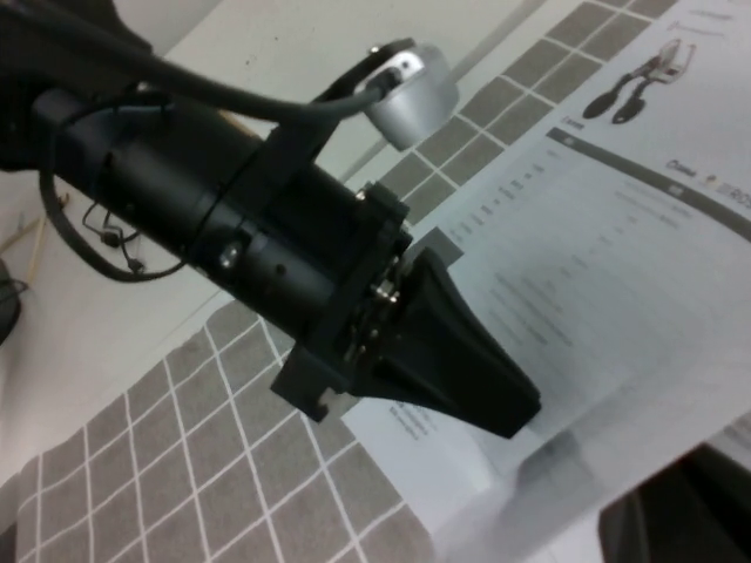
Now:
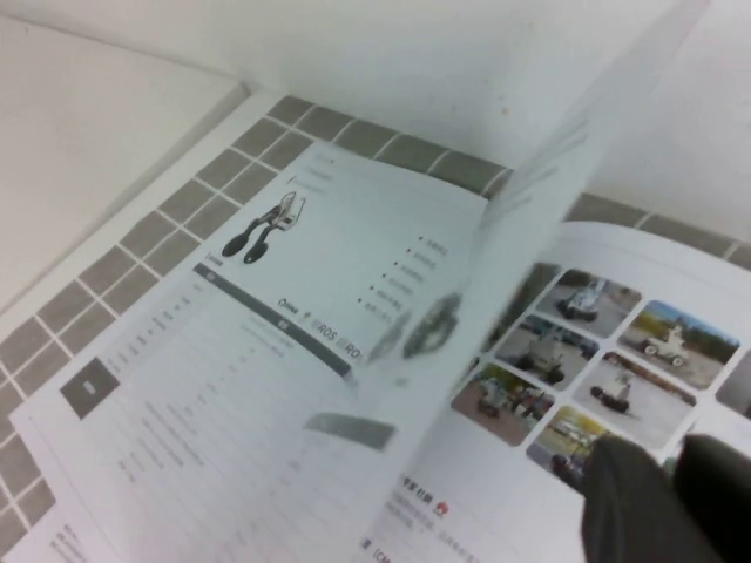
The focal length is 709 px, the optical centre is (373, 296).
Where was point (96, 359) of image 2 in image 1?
[437, 229]
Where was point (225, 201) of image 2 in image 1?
[584, 59]
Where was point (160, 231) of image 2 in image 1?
[504, 98]
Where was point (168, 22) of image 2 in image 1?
out of view
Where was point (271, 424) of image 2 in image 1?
[664, 304]
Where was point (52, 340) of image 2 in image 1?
hidden
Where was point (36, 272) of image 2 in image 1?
[371, 147]
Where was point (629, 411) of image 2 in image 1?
out of view
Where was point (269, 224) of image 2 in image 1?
[645, 78]
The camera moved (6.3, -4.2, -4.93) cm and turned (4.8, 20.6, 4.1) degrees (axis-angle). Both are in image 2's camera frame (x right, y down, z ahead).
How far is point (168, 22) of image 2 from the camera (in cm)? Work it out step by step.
In image 1: out of view, so can't triangulate
Depth ≈ 64.2 cm
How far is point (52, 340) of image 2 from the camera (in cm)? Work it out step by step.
In image 1: hidden, so can't triangulate
Depth ≈ 49.4 cm
